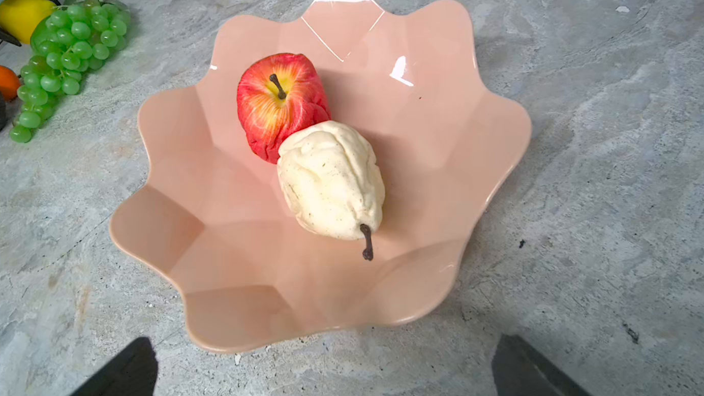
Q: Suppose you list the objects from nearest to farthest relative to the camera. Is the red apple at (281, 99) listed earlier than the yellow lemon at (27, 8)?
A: yes
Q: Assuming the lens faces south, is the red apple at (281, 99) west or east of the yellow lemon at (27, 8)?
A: west
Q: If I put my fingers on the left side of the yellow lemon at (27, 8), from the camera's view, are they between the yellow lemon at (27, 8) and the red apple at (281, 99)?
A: no
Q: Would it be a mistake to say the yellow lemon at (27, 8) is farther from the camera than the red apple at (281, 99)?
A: no
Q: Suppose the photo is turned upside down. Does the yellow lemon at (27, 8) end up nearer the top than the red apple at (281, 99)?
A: no
